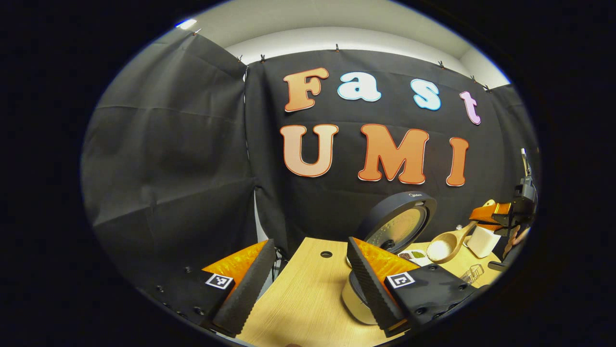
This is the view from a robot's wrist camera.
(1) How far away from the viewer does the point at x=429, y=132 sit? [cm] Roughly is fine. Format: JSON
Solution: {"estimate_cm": 58}
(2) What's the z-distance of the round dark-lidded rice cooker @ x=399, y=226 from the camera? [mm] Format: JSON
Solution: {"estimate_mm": 305}
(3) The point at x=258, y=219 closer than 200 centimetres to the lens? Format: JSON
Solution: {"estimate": true}
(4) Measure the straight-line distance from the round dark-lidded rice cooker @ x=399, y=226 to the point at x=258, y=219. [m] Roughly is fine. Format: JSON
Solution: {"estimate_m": 0.90}
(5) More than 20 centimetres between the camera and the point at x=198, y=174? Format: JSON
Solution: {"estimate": true}
